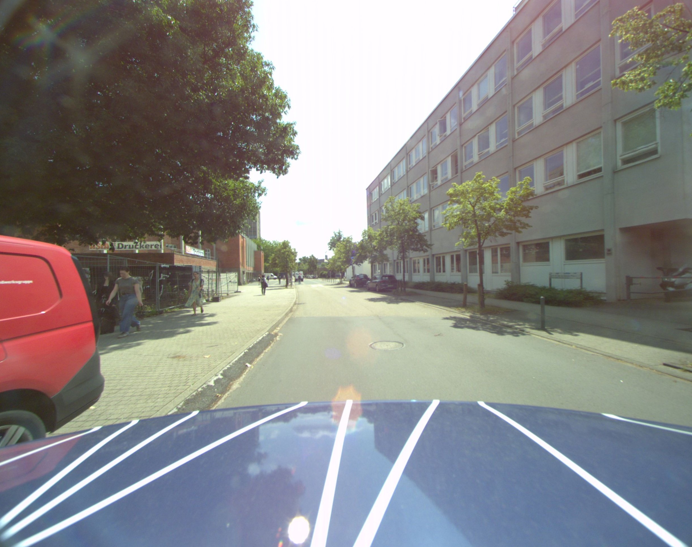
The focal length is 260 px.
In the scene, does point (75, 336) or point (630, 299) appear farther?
point (630, 299)

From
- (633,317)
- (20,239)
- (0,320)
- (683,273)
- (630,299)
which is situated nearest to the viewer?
(0,320)

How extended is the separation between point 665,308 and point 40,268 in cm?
1487

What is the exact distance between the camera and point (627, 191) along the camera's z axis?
9.63m

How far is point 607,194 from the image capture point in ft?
33.3

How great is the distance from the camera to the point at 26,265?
2.03 m

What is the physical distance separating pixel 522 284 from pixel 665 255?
5.35 m

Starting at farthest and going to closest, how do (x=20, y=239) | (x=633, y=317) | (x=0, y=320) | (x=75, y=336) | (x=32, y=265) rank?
(x=20, y=239) > (x=633, y=317) > (x=75, y=336) > (x=32, y=265) > (x=0, y=320)

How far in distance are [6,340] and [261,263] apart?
255 ft

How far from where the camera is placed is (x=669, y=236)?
10.5 m

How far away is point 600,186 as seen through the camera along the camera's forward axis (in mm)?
10465

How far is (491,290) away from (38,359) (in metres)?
19.0

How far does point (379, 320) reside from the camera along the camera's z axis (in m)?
8.87

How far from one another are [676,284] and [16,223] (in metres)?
27.4

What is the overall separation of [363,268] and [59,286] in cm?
4681

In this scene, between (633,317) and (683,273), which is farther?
(683,273)

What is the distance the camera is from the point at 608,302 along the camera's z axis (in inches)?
403

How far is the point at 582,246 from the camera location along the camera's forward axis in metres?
11.4

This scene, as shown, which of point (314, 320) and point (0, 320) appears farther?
point (314, 320)

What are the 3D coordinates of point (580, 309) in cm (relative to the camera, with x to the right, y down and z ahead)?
(855, 132, 922)

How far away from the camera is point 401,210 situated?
676 inches

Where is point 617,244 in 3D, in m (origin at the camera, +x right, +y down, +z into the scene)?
(10.72, -1.16, 9.97)

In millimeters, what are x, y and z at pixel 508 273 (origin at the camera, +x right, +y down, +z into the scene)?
(9944, -20, 15572)
